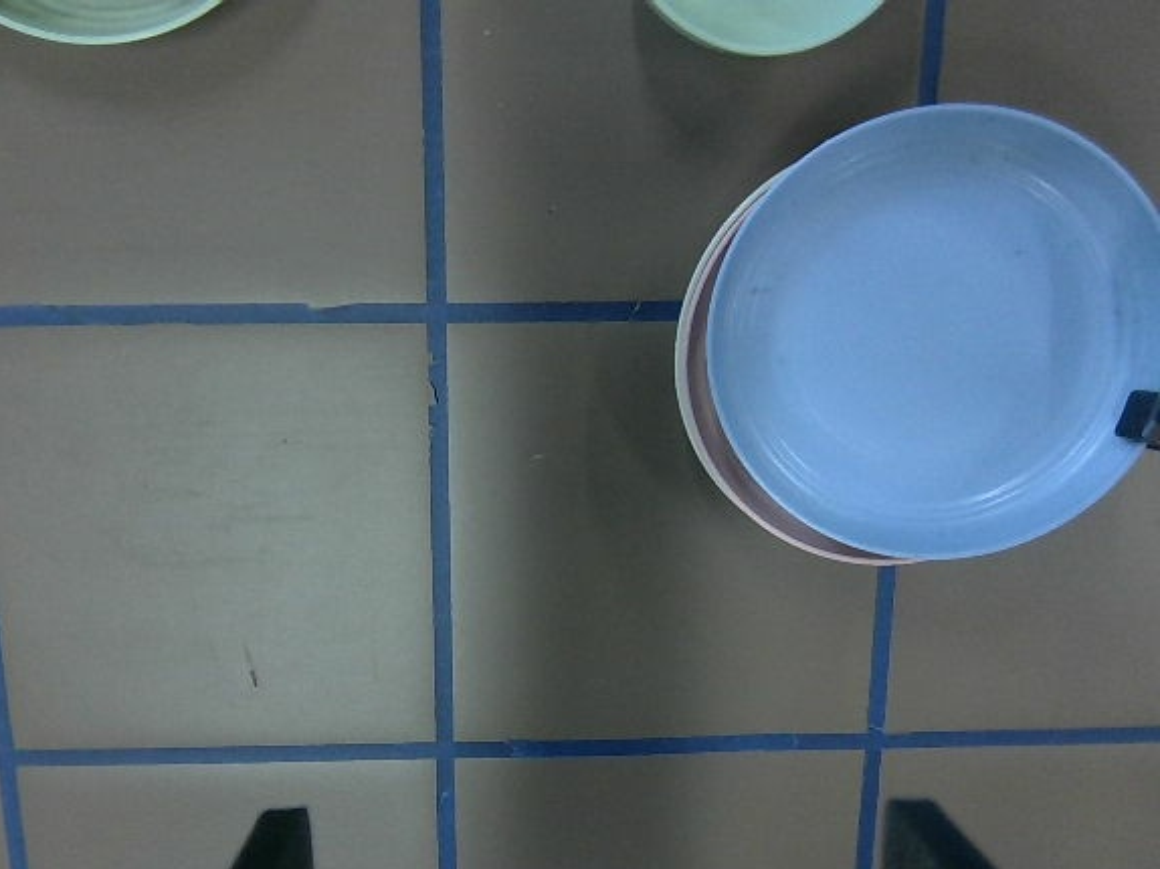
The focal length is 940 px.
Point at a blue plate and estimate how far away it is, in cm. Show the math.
Pixel: (932, 332)
Edge pixels: (933, 108), (933, 556)
Size in the image = 556 - 108 = 448 px
Physical size ≈ 20.0 cm
Depth = focal length · physical size / size in the image = 940 · 20.0 / 448 = 42.0 cm
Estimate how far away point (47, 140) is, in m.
0.45
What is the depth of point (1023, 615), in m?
0.52
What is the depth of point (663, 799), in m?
0.53
